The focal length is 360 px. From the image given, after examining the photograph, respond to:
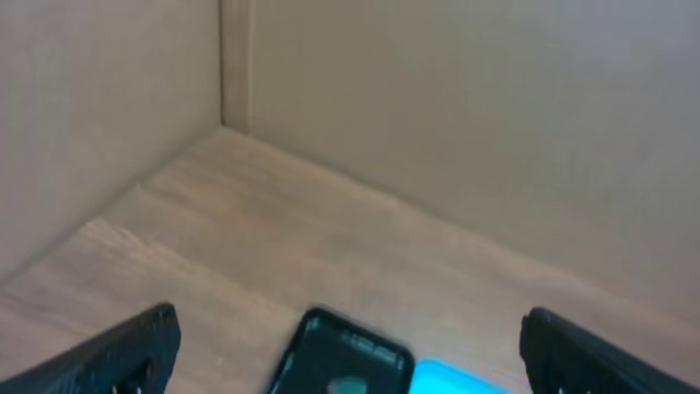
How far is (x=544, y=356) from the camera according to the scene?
84 mm

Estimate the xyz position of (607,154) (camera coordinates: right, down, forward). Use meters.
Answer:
(0.460, -0.078, 0.633)

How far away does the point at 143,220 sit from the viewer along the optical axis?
66.2cm

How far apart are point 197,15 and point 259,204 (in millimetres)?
411

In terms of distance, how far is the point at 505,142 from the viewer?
27.13 inches

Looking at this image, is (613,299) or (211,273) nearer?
(211,273)

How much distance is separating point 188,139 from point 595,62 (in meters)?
0.831

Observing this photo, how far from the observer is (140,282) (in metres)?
0.576

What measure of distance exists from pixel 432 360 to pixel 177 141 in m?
0.703

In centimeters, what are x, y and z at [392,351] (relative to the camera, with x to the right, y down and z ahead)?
(6.5, 24.7, 57.1)

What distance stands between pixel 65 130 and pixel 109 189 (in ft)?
0.504

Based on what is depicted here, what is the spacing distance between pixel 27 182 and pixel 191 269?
0.877ft

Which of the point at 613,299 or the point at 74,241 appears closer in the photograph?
the point at 74,241

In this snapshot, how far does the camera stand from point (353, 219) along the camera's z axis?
0.776m

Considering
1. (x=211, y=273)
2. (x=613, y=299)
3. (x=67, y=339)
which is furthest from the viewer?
(x=613, y=299)

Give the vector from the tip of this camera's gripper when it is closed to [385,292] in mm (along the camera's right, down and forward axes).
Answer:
(64, 142, 565)

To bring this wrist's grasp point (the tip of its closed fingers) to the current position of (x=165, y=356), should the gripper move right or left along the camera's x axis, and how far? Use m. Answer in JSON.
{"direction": "left", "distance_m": 0.046}

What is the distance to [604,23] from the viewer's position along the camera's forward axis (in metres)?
0.527

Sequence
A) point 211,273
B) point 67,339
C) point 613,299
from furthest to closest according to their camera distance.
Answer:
point 613,299
point 211,273
point 67,339

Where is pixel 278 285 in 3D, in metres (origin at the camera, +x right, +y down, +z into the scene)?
(-0.129, 0.153, 0.626)

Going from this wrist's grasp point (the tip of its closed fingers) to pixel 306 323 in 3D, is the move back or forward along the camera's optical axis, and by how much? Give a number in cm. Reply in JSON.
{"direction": "forward", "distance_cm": 47.8}

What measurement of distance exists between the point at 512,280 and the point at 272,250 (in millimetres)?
498

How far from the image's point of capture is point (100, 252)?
598 mm

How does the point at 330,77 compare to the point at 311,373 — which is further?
the point at 330,77

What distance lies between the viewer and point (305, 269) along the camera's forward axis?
66.0cm

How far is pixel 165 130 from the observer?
2.495 feet

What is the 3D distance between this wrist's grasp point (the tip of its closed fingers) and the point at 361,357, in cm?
51.8
